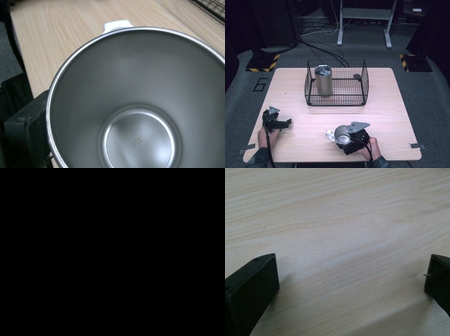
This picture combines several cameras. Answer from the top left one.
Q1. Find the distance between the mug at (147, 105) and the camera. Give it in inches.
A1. 4.2

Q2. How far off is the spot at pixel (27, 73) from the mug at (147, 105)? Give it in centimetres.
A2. 19.0

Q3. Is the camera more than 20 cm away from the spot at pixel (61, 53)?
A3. Yes.

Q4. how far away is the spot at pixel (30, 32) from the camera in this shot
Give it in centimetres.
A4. 27.9

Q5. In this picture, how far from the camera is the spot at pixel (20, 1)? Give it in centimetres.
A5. 33.6

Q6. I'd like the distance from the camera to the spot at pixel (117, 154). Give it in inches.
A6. 3.8

